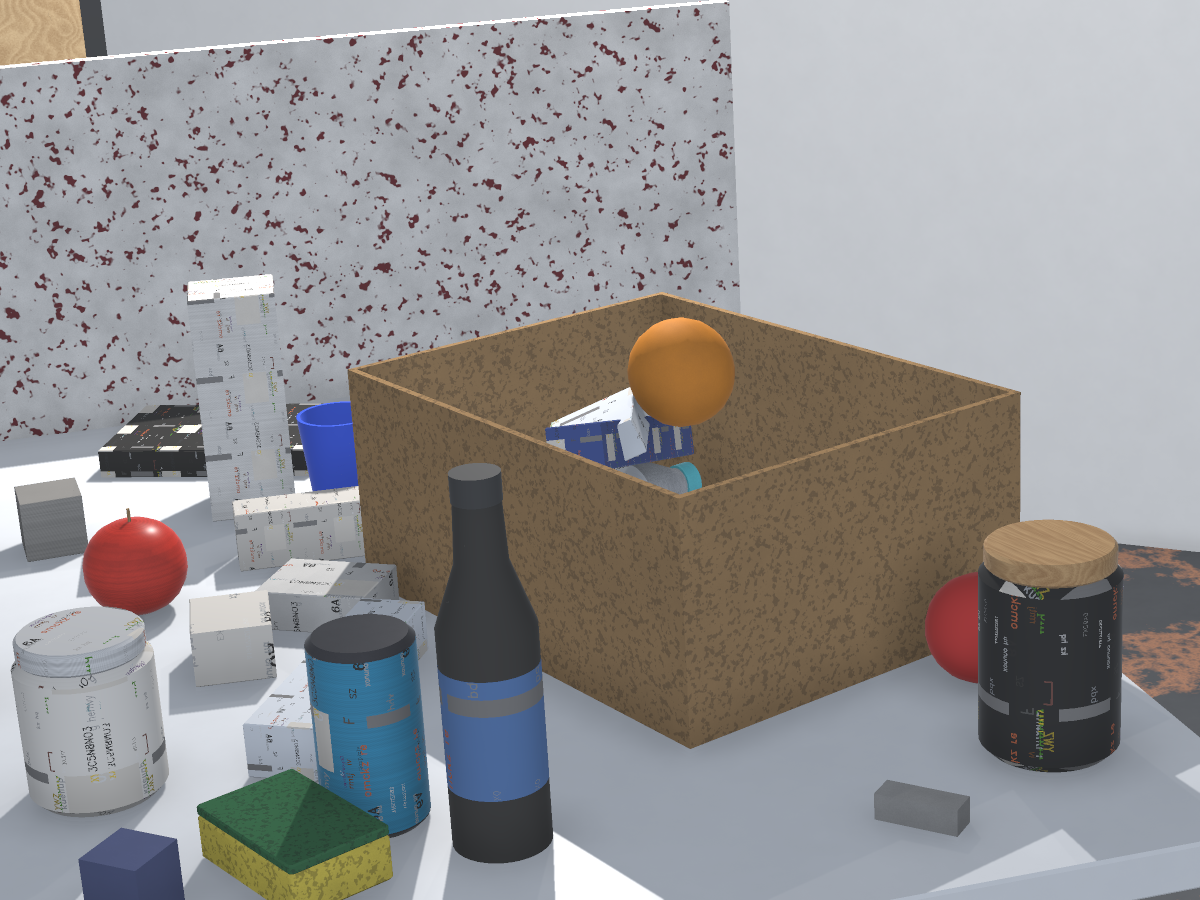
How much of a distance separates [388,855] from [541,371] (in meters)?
0.587

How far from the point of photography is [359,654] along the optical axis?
4.291 ft

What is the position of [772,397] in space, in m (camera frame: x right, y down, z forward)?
(0.135, -0.041, 1.765)

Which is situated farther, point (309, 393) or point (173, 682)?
point (309, 393)

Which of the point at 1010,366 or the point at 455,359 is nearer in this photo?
the point at 455,359

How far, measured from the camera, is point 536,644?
1.290 metres

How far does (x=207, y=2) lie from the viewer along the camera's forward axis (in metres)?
4.642

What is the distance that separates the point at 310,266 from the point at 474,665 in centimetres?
96.1

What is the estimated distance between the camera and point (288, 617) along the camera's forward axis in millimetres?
1655

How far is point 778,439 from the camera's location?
177.1cm

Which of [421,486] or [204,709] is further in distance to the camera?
[421,486]

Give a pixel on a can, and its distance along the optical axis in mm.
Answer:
(370,717), 1318 mm

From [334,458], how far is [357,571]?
17.4 centimetres

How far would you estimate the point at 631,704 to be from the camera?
148.3cm

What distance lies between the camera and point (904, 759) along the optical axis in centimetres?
140.9

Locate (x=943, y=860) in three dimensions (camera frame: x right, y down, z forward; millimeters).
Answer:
(196, 234, 1287)

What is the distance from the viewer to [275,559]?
1781 millimetres

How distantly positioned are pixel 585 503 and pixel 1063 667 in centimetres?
32.5
